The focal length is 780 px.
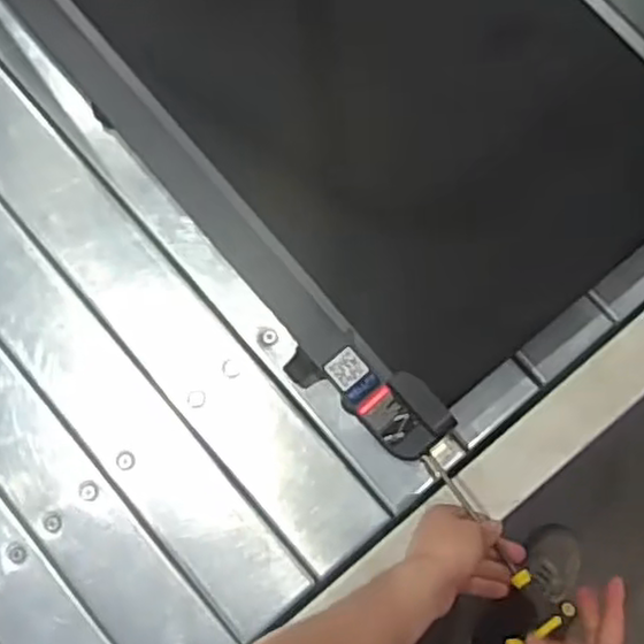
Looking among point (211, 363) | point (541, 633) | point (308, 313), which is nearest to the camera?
point (541, 633)

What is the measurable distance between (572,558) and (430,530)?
0.902m

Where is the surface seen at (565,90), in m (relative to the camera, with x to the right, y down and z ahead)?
(0.253, -0.236, 0.829)

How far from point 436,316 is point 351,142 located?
201mm

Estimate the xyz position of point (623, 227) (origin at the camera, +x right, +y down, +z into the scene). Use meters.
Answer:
(0.307, -0.094, 0.794)

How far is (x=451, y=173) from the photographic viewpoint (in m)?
0.852

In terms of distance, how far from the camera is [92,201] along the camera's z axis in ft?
2.985

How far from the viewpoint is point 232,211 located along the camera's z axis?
0.805 meters

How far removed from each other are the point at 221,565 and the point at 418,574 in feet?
0.961

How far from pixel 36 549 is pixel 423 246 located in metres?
0.527

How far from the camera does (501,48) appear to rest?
2.771 ft

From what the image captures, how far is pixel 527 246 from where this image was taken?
827 millimetres

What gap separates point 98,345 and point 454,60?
1.601 feet

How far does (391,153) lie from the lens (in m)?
0.842

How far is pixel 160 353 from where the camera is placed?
0.865 m

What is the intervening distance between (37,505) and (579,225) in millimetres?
652

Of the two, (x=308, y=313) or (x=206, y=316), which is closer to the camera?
(x=308, y=313)

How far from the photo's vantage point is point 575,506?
4.793 feet

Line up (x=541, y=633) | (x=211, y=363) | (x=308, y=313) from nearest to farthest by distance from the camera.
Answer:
(x=541, y=633), (x=308, y=313), (x=211, y=363)

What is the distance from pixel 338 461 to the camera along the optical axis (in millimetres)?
802

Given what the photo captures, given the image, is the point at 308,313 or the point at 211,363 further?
the point at 211,363

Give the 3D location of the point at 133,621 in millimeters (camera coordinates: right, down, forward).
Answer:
(-191, 306, 775)
